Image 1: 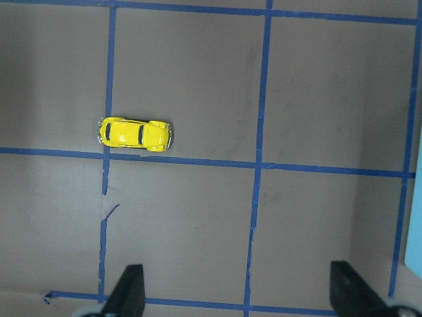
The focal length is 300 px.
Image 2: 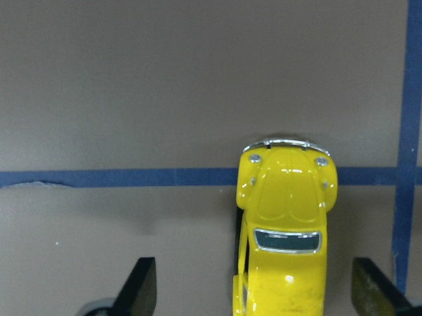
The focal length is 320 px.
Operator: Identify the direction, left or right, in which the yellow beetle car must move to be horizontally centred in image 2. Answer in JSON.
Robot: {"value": "left"}
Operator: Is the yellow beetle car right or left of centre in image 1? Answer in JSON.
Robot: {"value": "left"}
